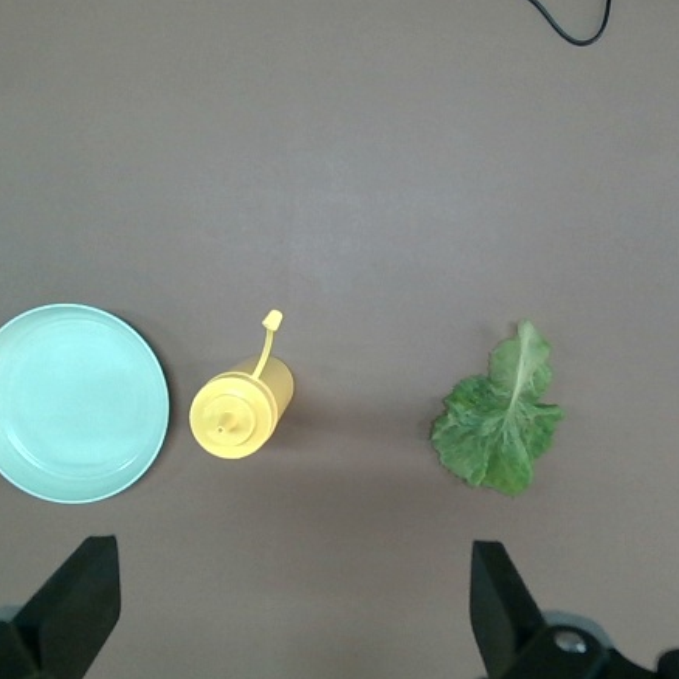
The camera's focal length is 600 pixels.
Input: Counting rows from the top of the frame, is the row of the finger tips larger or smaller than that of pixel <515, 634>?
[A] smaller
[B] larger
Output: [A] smaller
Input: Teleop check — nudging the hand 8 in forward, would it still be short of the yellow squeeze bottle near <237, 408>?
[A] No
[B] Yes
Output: [B] Yes
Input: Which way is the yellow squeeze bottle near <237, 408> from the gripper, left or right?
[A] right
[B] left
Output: [B] left
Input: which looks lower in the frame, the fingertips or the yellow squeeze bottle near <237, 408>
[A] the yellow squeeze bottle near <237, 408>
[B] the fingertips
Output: [B] the fingertips
